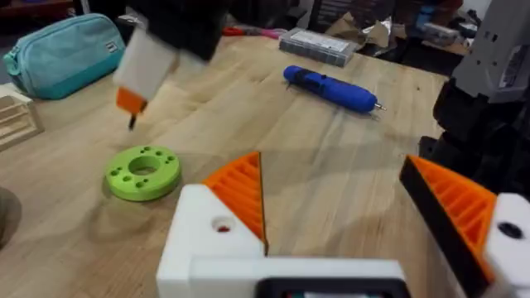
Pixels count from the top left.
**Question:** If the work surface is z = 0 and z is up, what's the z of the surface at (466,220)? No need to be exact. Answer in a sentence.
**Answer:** The surface at (466,220) is 207 mm above the work surface.

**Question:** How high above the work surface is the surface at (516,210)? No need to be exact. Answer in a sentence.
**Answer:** Relative to the work surface, the height of the surface at (516,210) is 214 mm.

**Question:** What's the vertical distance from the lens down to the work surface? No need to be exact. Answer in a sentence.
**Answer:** The lens's height over the work surface is 285 mm.

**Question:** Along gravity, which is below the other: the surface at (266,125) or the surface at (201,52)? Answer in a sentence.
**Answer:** The one that's lower is the surface at (266,125).

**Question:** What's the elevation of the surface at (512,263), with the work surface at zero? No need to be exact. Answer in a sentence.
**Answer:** Relative to the work surface, the height of the surface at (512,263) is 214 mm.

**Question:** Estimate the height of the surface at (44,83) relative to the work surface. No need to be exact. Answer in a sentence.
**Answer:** Relative to the work surface, the height of the surface at (44,83) is 30 mm.

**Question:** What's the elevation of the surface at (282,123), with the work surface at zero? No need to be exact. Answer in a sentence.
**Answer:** The surface at (282,123) is 0 mm above the work surface.

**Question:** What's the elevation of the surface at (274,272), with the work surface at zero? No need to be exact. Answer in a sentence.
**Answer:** The surface at (274,272) is 204 mm above the work surface.

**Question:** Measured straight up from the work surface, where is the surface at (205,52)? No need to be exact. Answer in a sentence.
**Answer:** Measured up from the work surface, the surface at (205,52) is at 204 mm.

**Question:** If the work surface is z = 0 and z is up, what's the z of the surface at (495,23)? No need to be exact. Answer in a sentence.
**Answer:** The surface at (495,23) is 226 mm above the work surface.

